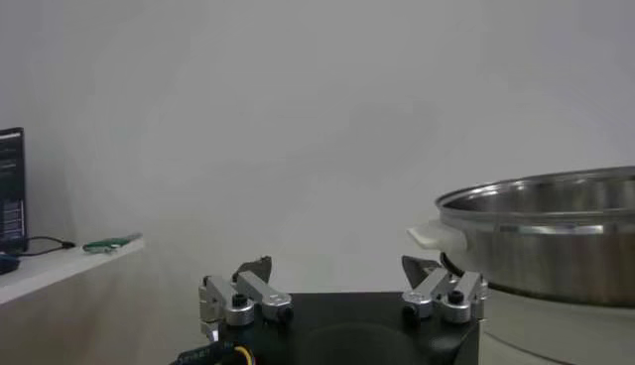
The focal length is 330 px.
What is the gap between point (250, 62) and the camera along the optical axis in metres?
0.677

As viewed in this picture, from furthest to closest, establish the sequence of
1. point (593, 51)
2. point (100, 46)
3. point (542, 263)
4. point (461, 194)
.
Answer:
point (100, 46)
point (593, 51)
point (461, 194)
point (542, 263)

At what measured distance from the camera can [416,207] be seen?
0.665 m

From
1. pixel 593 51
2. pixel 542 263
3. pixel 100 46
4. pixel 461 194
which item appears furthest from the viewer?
pixel 100 46

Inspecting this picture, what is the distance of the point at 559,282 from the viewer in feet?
0.866

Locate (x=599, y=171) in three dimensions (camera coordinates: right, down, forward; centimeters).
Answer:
(38.7, -2.3, 44.5)

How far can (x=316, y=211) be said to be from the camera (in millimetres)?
685

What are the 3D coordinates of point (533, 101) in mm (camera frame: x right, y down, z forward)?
(418, -167, 629)

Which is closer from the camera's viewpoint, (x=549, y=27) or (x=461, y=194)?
(x=461, y=194)

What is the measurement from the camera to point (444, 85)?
2.112ft

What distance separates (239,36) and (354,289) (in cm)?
57.9

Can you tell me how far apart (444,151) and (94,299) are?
0.841 meters

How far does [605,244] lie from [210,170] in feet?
2.110

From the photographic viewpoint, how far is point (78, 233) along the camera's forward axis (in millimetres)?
739

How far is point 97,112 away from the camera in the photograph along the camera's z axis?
28.19 inches

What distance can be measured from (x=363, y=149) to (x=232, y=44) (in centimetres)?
34.9

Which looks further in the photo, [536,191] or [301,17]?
[301,17]

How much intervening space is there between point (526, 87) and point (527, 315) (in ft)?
1.668

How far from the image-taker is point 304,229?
27.18 inches

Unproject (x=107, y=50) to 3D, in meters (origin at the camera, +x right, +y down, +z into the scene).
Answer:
(-0.456, -0.299, 0.704)

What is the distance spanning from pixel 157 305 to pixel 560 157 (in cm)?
90.2

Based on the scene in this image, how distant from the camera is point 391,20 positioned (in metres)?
0.646

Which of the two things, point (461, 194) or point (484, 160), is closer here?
point (461, 194)
